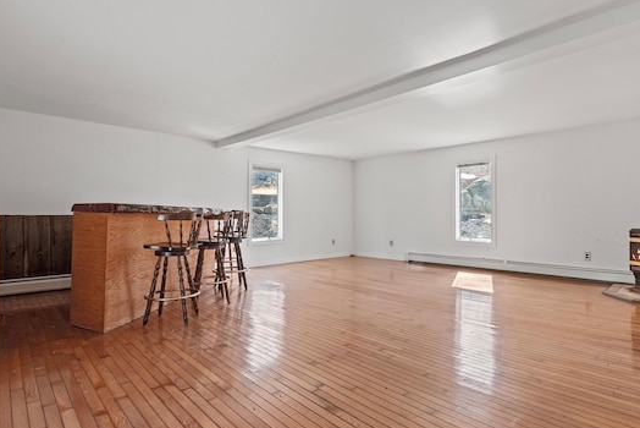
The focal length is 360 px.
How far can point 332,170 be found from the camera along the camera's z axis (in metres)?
8.96

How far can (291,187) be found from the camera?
8.13m

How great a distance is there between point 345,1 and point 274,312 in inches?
117

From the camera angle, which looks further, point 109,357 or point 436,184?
point 436,184

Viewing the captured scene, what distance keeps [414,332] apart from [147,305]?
256 centimetres

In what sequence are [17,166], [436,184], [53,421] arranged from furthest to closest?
[436,184] → [17,166] → [53,421]

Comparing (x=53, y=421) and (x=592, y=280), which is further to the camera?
(x=592, y=280)

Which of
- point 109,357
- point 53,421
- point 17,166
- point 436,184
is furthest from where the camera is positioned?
point 436,184

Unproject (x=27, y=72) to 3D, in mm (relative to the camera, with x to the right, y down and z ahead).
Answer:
(-2888, -1400, 3862)

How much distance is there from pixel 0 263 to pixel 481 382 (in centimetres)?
581

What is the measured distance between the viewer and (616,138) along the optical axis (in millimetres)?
5138

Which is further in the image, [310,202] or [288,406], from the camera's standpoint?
[310,202]

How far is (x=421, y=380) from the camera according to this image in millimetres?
2205

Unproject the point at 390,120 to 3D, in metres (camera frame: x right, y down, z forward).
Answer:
(1.06, -1.38, 5.32)

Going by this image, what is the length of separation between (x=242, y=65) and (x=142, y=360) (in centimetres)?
266

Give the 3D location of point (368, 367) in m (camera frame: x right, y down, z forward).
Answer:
(0.34, 1.05, 2.44)

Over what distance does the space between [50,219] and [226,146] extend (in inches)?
111

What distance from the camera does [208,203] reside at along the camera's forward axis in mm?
6897

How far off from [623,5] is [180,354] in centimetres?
395

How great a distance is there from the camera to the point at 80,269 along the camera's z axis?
359 cm

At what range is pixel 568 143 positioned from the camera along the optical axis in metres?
5.61

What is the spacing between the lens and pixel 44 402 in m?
2.10

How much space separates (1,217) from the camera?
502cm
